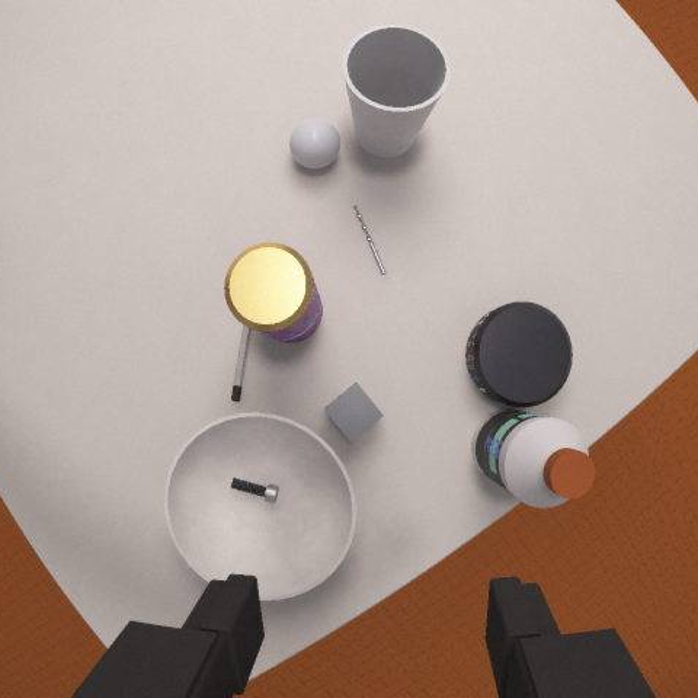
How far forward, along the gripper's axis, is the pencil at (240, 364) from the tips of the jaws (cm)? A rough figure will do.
Roughly 30 cm.

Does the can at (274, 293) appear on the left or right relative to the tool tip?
Left.

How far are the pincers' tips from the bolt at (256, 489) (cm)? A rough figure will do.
Roughly 30 cm.

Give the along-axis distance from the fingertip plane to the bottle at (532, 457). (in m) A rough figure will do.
Roughly 0.20 m.

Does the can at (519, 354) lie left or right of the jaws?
Right.

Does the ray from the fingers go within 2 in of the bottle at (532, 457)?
No.

